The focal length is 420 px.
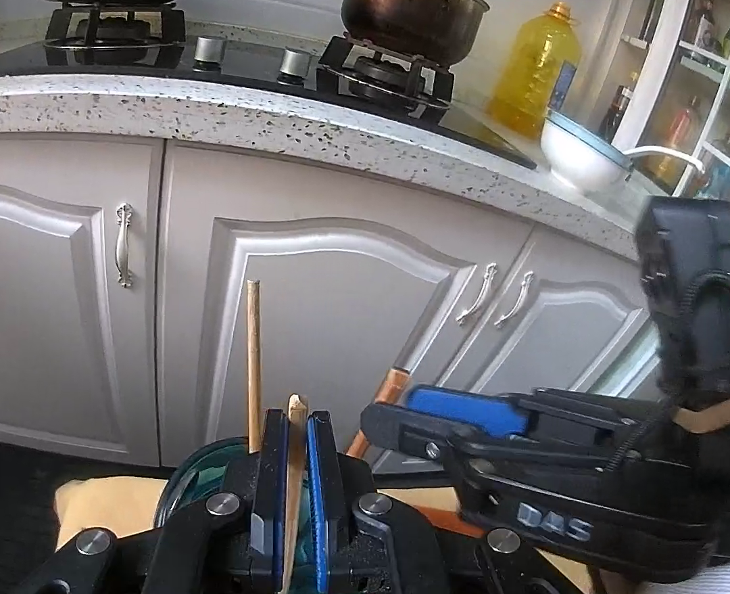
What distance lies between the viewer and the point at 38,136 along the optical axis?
0.285 metres

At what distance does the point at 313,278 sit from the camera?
48.5 centimetres

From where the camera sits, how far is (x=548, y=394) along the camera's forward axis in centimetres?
18.7

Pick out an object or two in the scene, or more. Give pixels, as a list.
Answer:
- pale wooden chopstick [295,445]
- teal glass cup [192,479]

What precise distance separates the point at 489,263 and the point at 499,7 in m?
0.715

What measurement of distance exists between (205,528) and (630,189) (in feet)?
3.648

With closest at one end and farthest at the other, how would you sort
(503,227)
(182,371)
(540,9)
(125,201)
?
(125,201) < (503,227) < (182,371) < (540,9)

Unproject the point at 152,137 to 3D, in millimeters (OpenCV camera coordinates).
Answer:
(-188, -151, 328)

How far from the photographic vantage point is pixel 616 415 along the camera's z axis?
15.5cm

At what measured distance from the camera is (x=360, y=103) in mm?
423

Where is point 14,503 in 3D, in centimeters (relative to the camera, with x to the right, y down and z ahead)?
(-67.0, 40.2, 52.3)

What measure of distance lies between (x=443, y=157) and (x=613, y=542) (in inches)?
14.55

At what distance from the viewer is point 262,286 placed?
475 millimetres

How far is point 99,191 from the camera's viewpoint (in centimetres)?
34.6

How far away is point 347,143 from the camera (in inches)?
14.24

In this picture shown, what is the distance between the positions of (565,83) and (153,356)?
0.949 metres

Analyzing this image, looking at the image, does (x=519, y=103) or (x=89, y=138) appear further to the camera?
(x=519, y=103)

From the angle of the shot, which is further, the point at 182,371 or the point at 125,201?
the point at 182,371
